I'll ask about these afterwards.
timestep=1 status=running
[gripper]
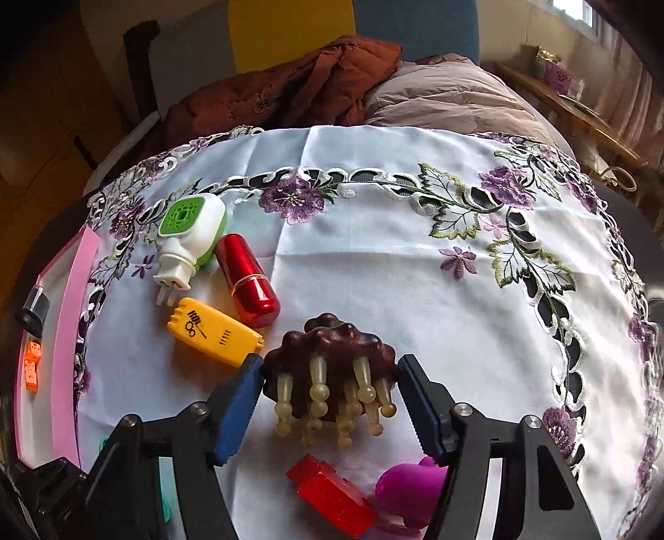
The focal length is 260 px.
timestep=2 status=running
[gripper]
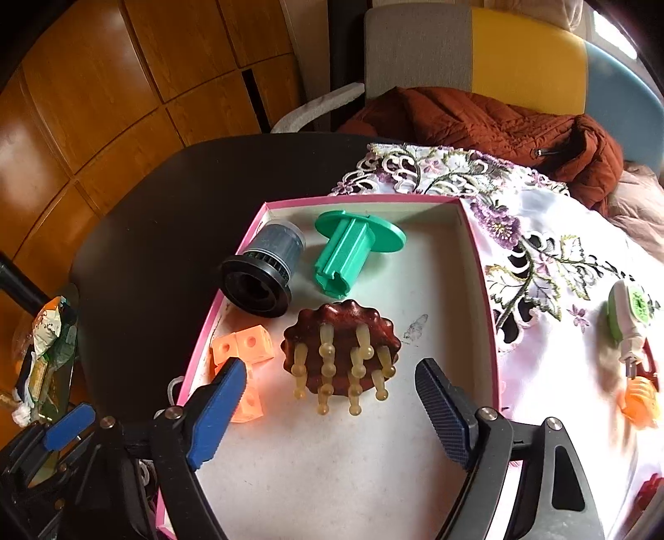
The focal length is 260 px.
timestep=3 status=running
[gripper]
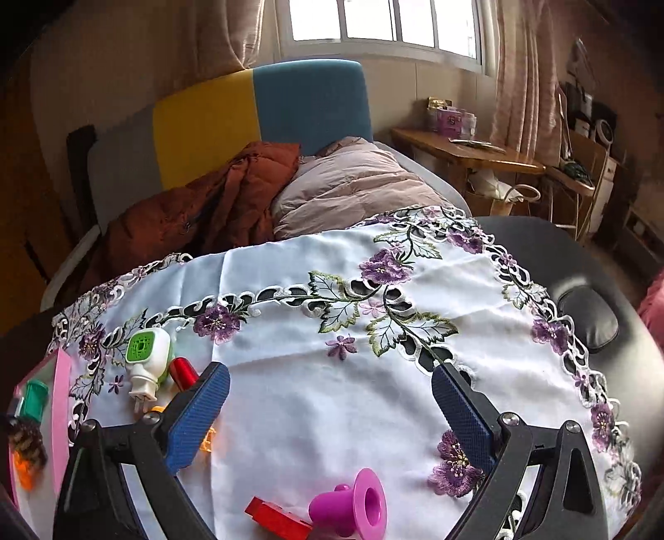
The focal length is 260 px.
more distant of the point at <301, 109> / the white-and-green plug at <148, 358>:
the point at <301, 109>
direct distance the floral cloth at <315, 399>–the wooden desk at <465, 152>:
84.6 centimetres
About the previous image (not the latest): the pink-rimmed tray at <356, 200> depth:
21.7 centimetres
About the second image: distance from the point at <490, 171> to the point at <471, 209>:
9.3 centimetres
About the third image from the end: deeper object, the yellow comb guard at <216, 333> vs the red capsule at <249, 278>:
the red capsule
